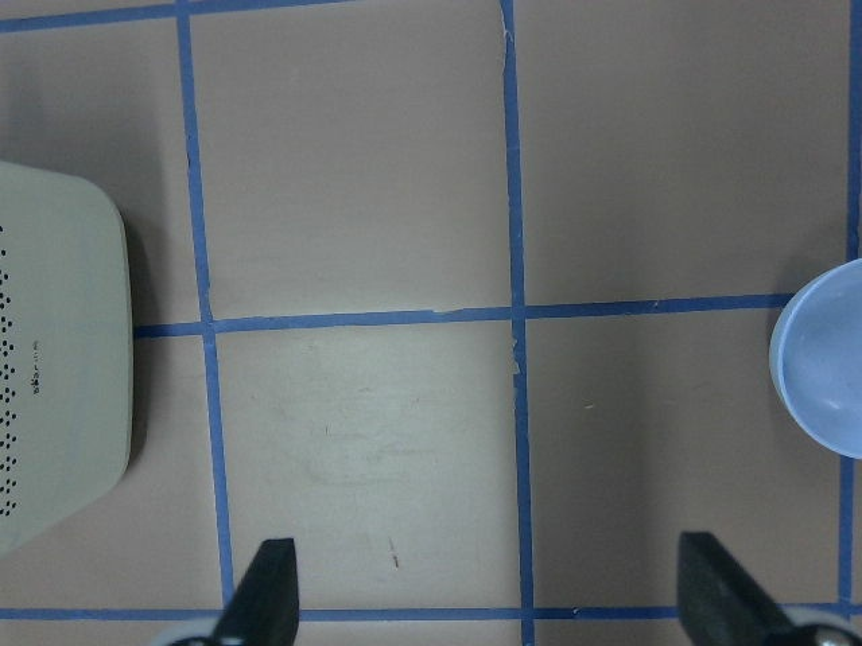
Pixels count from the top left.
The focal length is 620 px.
| side shift to align with the blue bowl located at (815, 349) | 259 millimetres to the right |
